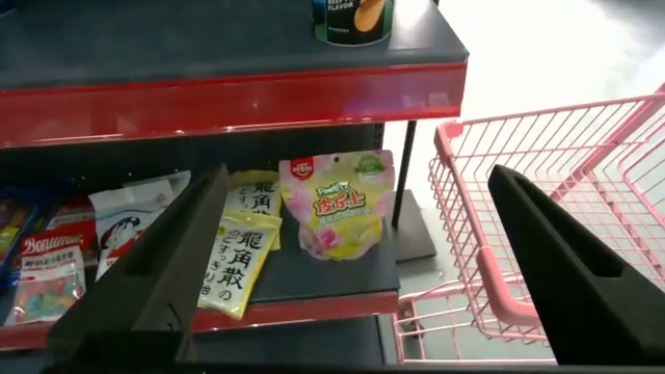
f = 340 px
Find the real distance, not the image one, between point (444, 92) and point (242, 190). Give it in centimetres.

It's about 51.3 centimetres.

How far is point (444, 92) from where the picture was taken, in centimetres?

It's roughly 25.4 centimetres from the lens.

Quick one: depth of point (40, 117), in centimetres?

About 24.3 centimetres.

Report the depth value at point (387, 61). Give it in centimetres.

I'd say 24.4 centimetres.

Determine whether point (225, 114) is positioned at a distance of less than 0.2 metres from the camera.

nope

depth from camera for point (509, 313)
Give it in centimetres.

32.9 centimetres or so.

